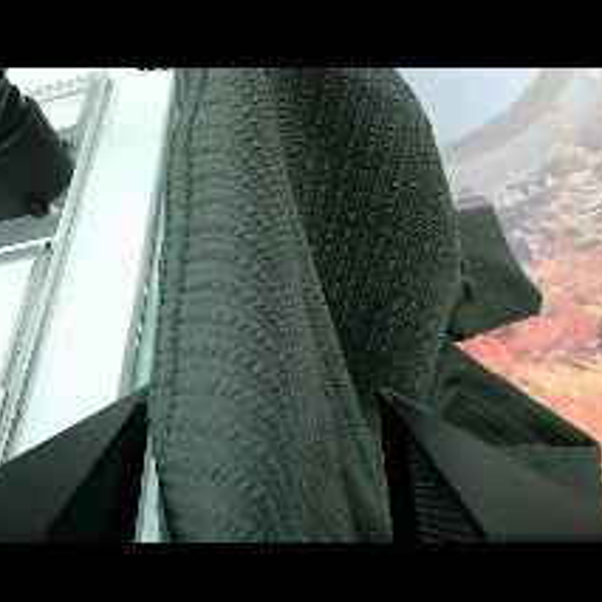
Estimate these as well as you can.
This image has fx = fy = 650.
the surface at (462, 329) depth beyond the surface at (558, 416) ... 6.0 cm
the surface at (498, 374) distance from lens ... 39.8 cm
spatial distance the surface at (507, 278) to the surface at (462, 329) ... 4.5 cm
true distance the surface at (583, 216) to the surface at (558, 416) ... 17.1 cm
